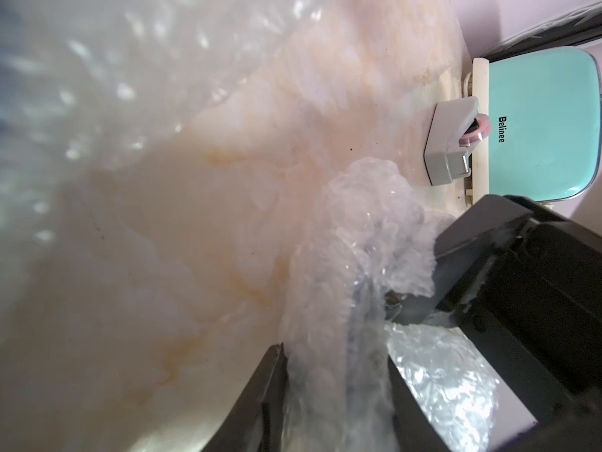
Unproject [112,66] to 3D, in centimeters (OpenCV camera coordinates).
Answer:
(-5.5, -4.4, 7.9)

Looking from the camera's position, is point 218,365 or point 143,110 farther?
point 218,365

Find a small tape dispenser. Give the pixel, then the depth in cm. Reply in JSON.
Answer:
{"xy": [450, 144], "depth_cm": 28.2}

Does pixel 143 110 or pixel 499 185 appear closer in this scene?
pixel 143 110

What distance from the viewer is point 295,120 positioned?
134 mm

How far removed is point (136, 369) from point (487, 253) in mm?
139

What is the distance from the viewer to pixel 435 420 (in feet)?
0.372

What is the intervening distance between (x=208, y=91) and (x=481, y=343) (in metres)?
0.168

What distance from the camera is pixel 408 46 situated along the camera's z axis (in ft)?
0.833

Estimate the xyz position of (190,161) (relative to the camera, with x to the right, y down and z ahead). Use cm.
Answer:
(-4.0, -2.2, 9.6)

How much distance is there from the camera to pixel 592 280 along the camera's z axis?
0.084 m

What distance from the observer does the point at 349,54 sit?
0.172 m

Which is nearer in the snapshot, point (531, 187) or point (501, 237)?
point (501, 237)

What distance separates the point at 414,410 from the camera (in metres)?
0.062

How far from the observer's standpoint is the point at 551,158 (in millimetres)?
388

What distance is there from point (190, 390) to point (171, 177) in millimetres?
74

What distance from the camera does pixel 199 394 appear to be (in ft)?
0.336

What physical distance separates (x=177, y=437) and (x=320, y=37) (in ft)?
0.631
